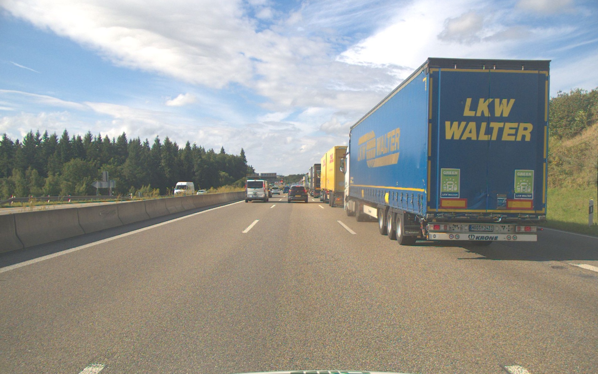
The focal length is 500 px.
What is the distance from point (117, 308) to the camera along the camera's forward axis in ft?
20.8

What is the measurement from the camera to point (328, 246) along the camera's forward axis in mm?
12908

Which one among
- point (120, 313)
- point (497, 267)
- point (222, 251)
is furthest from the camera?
point (222, 251)

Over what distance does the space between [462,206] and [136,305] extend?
6739 mm

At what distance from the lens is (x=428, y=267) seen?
376 inches

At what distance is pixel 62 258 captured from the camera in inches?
429

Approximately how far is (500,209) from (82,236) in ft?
39.1

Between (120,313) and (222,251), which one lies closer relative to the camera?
(120,313)

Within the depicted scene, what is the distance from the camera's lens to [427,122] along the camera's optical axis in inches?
415

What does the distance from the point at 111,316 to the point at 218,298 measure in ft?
4.84

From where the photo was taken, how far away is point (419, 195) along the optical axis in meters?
10.9

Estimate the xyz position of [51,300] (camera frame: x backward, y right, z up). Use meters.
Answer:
(-6.84, -3.43, -1.51)

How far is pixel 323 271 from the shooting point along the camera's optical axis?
8963mm

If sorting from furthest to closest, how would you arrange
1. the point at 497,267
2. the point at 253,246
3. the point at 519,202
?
the point at 253,246, the point at 519,202, the point at 497,267

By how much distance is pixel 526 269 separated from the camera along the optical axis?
32.4 feet

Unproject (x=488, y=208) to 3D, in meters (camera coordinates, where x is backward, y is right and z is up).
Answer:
(-10.43, 3.83, -0.50)

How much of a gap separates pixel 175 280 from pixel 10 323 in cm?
286

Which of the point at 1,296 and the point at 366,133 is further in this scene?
the point at 366,133

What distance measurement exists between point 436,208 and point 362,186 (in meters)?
9.57

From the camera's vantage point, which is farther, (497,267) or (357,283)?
(497,267)

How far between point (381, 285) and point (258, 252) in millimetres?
4633

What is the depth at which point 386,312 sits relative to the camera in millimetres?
6201

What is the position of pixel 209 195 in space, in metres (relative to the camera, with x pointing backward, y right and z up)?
(-39.19, -7.36, -0.88)
